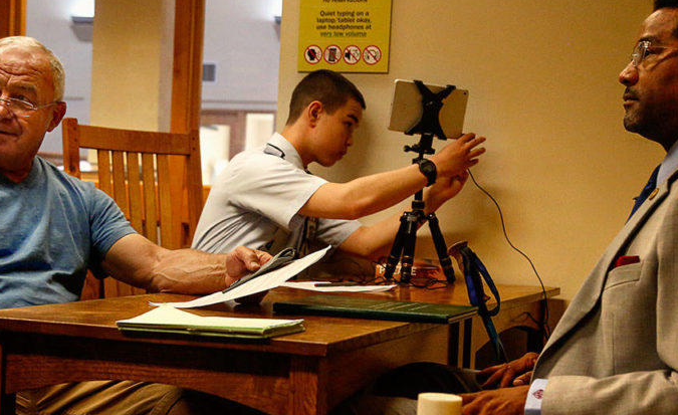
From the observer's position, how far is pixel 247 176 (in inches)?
92.4

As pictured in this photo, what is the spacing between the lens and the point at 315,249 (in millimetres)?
2561

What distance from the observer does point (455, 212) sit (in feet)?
8.65

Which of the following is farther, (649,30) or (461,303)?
(461,303)

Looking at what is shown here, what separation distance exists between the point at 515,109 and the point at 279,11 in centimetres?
95

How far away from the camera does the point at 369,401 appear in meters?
1.40

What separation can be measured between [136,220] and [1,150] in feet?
2.47

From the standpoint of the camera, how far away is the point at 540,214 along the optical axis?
2.57 meters

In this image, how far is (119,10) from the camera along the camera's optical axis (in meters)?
4.76

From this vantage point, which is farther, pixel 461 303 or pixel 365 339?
pixel 461 303

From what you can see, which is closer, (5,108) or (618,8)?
(5,108)

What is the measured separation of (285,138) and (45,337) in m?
1.36

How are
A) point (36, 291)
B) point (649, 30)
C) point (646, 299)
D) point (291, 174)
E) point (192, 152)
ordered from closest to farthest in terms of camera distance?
point (646, 299), point (649, 30), point (36, 291), point (291, 174), point (192, 152)

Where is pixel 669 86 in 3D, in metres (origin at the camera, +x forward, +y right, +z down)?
(1.38, 0.51, -0.19)

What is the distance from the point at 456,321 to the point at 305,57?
1441 millimetres

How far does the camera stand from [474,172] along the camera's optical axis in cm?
262

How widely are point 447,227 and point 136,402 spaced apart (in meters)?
1.38

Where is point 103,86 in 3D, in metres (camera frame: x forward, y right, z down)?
(4.89, -1.29, -0.66)

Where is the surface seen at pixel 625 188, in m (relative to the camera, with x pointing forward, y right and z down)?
(2.50, 0.80, -0.05)

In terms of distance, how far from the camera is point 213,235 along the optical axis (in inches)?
96.0

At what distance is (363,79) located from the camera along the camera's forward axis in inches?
106

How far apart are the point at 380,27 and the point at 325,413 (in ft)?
5.72

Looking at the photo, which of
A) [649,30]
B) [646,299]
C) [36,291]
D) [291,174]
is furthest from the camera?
[291,174]
